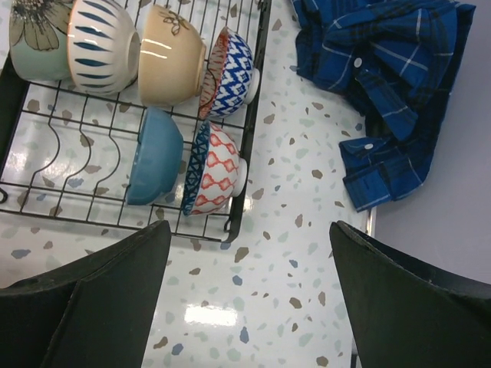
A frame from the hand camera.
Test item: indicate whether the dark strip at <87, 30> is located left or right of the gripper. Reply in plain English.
Easy: left.
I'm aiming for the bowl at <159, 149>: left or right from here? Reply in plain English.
My answer: left.
